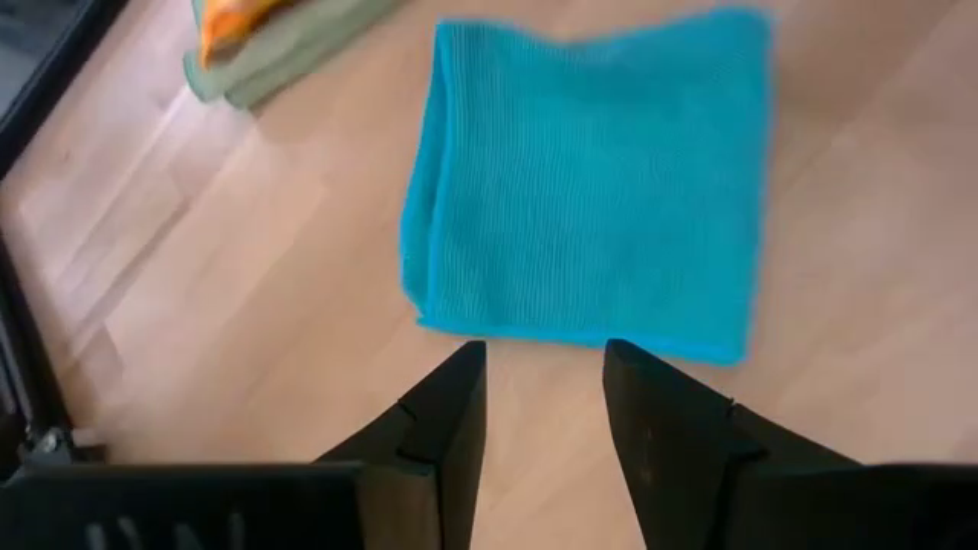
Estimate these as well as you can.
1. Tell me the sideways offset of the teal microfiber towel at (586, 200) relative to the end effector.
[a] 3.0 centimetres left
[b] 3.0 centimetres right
b
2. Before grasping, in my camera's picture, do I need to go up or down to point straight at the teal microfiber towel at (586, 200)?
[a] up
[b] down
a
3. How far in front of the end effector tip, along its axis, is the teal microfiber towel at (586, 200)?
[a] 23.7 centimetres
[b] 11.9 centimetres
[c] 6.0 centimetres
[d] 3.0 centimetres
b
